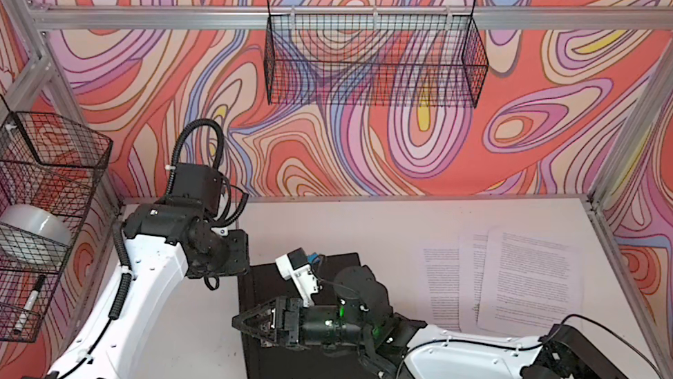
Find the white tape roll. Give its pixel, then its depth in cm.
(45, 222), 75.7 cm
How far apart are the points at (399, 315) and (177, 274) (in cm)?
31.8
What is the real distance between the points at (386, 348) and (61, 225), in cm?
51.4
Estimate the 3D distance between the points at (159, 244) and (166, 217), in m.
0.04
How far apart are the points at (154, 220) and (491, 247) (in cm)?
79.4
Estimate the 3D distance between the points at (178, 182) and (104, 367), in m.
0.28
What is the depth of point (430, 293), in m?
1.06
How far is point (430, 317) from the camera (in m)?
1.02
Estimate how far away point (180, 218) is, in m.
0.58
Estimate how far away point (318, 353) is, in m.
0.73
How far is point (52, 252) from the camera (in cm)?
73.8
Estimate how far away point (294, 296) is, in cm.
73.8
